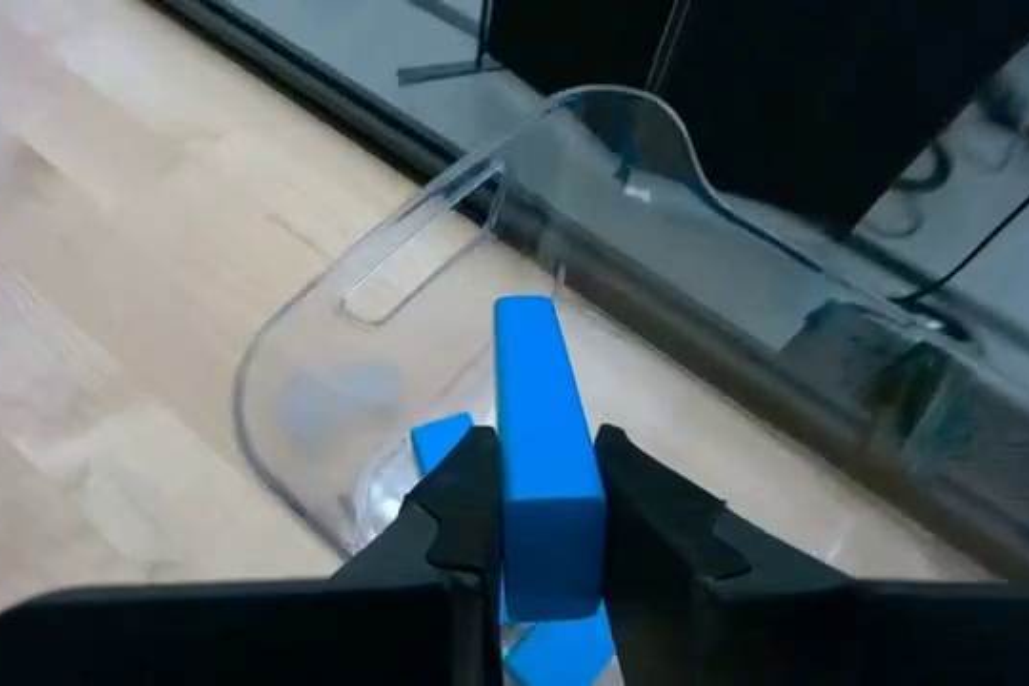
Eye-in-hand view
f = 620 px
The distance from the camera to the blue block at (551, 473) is 0.09 m.
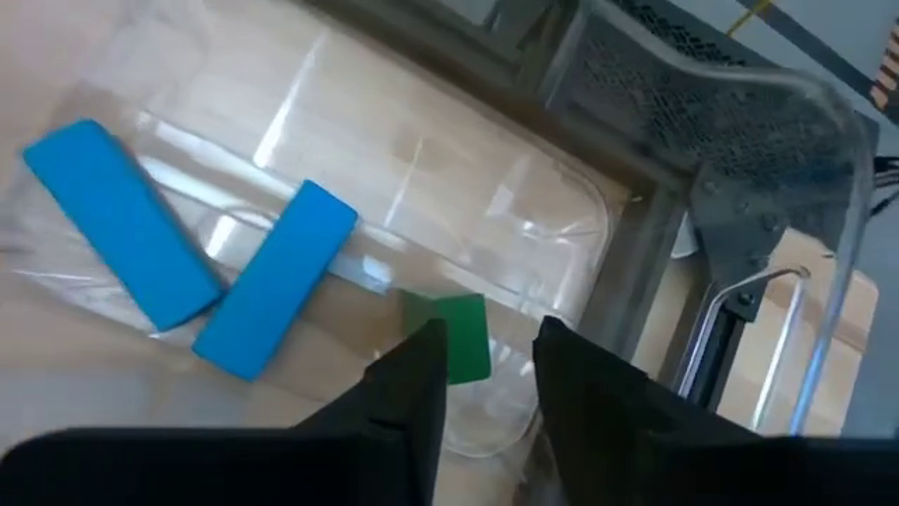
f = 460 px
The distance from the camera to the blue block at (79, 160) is 0.15 m.
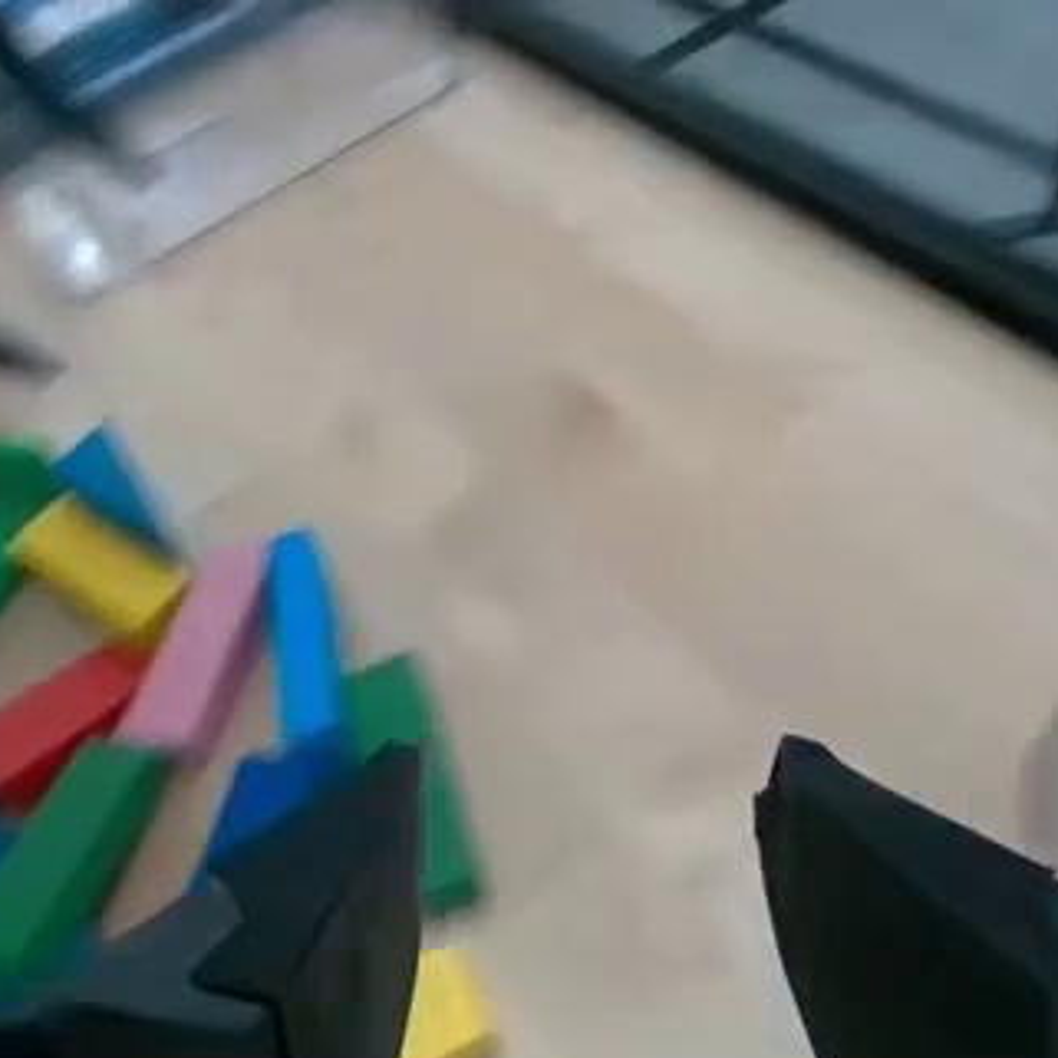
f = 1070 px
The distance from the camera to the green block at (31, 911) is 0.27 m.
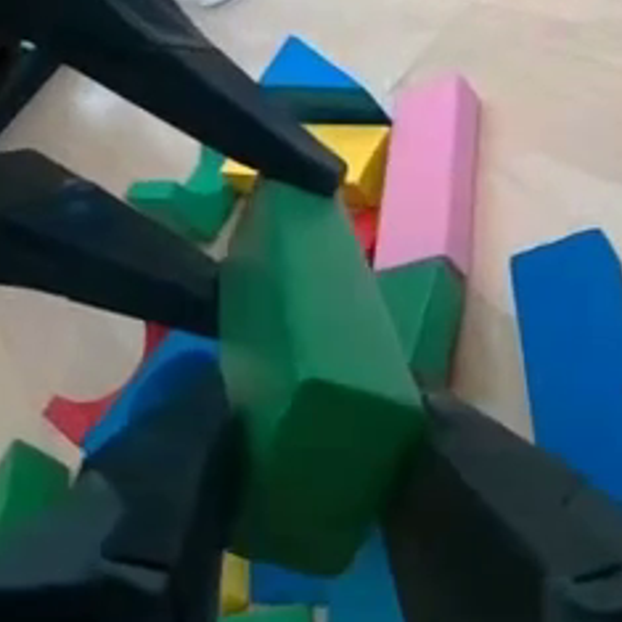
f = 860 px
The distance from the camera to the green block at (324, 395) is 0.09 m.
